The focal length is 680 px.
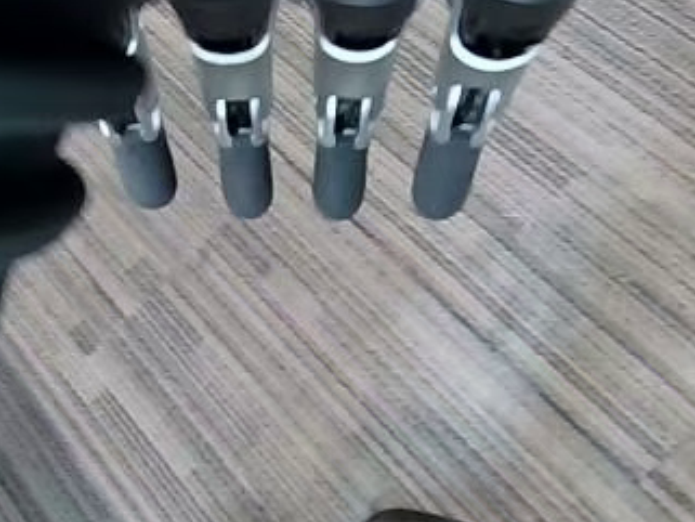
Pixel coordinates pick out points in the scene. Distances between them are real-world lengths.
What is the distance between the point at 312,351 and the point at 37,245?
0.574 meters

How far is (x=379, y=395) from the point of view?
0.613 meters

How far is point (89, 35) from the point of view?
64 mm

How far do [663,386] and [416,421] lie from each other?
194 millimetres

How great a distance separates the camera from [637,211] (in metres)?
0.612

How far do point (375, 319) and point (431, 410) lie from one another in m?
0.096

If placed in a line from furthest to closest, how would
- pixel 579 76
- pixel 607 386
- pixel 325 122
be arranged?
1. pixel 579 76
2. pixel 607 386
3. pixel 325 122

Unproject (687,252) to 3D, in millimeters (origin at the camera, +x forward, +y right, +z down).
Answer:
(596, 272, -5)

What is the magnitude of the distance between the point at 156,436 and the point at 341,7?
583 millimetres

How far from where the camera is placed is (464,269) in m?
0.627

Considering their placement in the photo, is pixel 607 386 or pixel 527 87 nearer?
pixel 607 386

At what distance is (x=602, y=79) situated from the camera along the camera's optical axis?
2.122 ft

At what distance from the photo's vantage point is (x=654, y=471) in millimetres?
559

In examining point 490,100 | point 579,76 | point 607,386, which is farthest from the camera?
point 579,76

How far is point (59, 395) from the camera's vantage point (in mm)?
667

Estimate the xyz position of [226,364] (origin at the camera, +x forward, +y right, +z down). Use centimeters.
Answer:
(64.5, -11.7, 10.1)

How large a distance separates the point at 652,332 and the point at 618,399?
6.1cm

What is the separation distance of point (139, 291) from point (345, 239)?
21.8cm

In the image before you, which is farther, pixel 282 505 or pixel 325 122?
pixel 282 505

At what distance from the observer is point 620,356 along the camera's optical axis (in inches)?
23.03

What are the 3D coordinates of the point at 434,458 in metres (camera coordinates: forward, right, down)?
(0.591, 0.074, 0.171)

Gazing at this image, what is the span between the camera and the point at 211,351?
2.136 ft

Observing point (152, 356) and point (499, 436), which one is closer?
point (499, 436)
